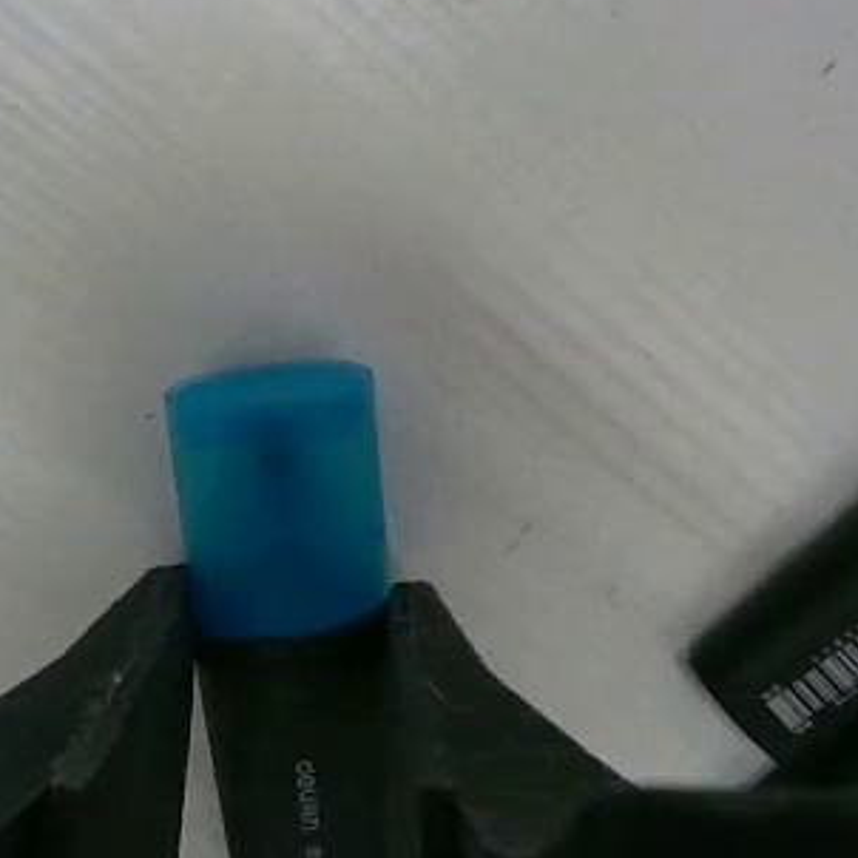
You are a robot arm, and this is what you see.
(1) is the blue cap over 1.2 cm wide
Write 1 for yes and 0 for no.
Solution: 1
